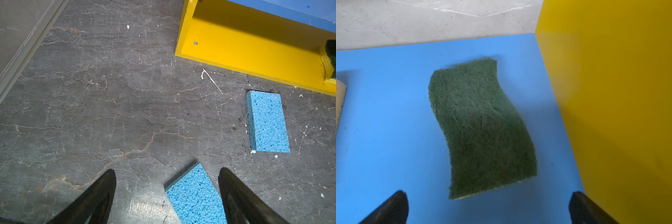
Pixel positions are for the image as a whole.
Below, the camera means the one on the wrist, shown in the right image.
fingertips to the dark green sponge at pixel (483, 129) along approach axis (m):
0.05
